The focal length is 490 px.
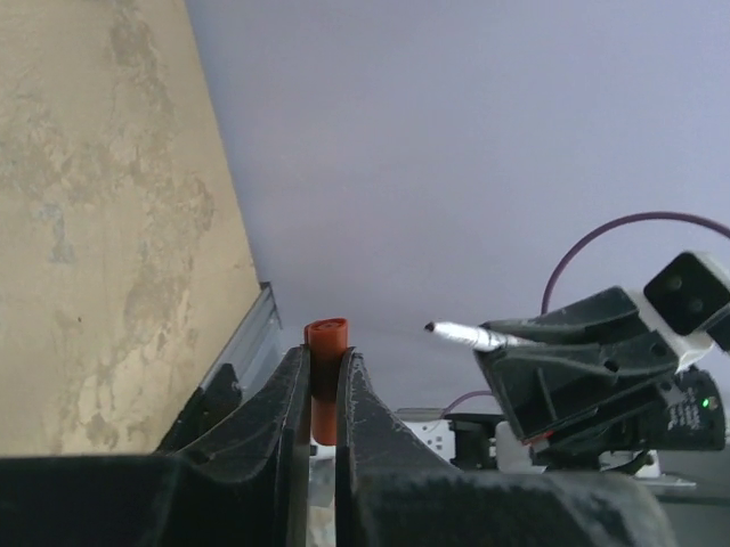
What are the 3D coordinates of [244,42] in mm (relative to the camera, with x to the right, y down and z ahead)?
(-167, -319, 673)

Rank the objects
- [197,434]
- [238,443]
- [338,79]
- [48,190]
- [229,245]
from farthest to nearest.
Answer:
[229,245] > [338,79] > [197,434] > [48,190] > [238,443]

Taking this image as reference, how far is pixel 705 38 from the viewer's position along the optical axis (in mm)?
584

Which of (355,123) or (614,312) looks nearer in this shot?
(614,312)

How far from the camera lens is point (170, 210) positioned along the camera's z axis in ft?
1.940

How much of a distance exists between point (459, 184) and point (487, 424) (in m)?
0.339

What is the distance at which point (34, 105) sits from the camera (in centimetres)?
40.5

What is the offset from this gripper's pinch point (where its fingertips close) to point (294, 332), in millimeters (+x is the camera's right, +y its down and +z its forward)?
(-119, 83, 755)

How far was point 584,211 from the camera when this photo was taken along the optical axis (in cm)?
70.7

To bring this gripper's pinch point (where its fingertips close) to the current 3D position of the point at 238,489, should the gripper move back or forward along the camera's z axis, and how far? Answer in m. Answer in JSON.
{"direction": "back", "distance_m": 0.106}

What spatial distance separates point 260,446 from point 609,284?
30.93 inches

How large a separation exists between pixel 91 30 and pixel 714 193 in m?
0.777

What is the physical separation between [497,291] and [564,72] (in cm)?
33.1

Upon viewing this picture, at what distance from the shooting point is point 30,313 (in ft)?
1.282

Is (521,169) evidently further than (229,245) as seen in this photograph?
No

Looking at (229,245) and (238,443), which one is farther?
(229,245)

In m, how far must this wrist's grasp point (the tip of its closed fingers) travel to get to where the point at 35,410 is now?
0.366

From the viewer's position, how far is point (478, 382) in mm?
885

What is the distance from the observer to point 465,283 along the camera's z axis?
0.794 m

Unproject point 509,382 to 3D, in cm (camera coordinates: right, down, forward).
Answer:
(7.8, 5.9, 26.5)

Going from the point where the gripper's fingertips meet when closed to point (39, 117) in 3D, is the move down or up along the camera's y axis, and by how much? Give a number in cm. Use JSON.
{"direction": "up", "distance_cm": 15.8}

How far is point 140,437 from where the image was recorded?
0.519 m

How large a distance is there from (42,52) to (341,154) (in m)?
0.397

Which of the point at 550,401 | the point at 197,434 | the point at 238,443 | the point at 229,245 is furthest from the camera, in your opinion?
the point at 229,245

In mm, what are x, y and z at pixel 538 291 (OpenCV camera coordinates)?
(275, 28, 780)

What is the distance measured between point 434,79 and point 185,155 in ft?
1.125

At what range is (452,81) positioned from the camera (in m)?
0.655
